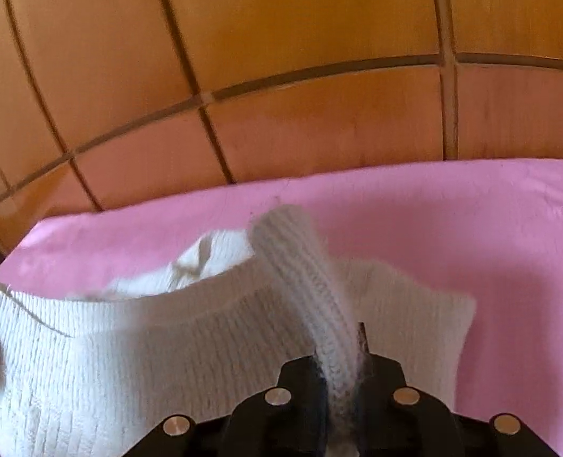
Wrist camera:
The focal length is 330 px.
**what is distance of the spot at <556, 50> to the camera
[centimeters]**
30.2 centimeters

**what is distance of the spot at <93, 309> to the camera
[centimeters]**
29.8 centimeters

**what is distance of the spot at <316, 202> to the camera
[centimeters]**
48.4 centimeters

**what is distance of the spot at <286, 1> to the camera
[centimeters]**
38.1 centimeters

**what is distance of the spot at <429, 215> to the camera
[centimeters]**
39.8 centimeters

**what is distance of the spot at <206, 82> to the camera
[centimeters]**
48.8 centimeters

